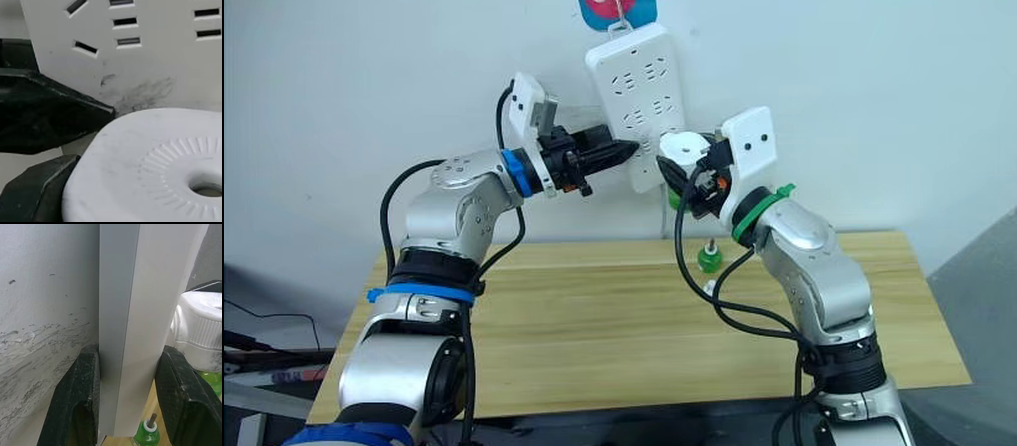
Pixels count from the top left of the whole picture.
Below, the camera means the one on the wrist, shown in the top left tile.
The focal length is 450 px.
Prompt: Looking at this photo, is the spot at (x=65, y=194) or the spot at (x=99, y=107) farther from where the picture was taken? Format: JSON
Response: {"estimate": "spot at (x=99, y=107)"}

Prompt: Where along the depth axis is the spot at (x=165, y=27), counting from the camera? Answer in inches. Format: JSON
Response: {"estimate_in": 4.6}

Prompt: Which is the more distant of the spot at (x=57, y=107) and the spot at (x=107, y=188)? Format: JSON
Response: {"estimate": "spot at (x=57, y=107)"}

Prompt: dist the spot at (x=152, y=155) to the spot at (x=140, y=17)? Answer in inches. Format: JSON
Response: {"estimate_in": 1.6}

